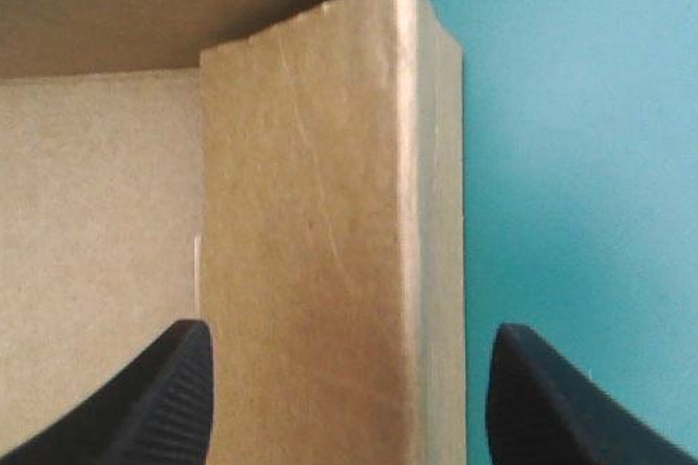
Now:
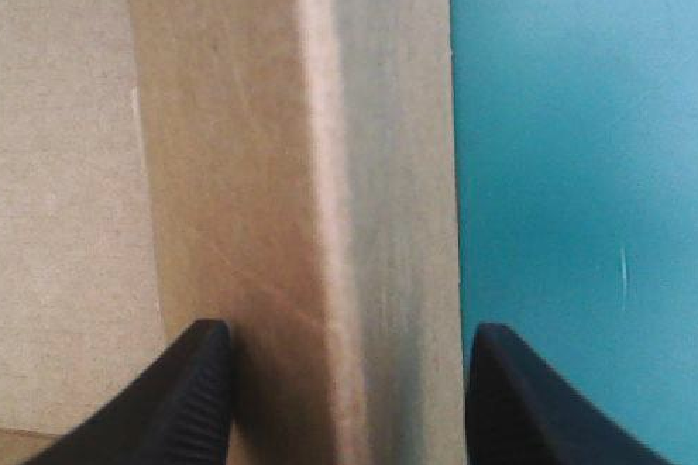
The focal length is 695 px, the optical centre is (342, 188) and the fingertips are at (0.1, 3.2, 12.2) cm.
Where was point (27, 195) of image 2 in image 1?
[117, 306]
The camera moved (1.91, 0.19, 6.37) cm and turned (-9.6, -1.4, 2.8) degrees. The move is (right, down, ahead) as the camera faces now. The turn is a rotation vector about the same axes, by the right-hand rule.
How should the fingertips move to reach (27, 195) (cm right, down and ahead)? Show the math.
Match in image 1: (117, 306)
Lens distortion: small
Corrected for the turn = (117, 306) rotated by (9.6, 1.4, -2.8) degrees = (142, 198)
Parallax in x = 142 - 27 = 115 px
Pixels from centre = 142 - 342 = -200 px
Depth = (focal length * move right - pixels from centre * move ahead) / parallax = (695 * 1.91 - (-200) * 6.37) / 115 = (1327.45 - (-1274)) / 115 = 2601.45 / 115 = 22.6 cm
Right of the camera = (x - centre x) * depth / focal length = (27 - 342) * 22.6 / 695 = -10.2 cm
Down from the camera = (y - centre y) * depth / focal length = (195 - 188) * 22.6 / 695 = 0.2 cm
Offset = (right, down, depth) - fingertips = (-10.2, 0.2, 22.6) - (0.1, 3.2, 12.2) = (-10.3, -3.0, 10.4) cm
Would the fingertips close on that exact spot? no
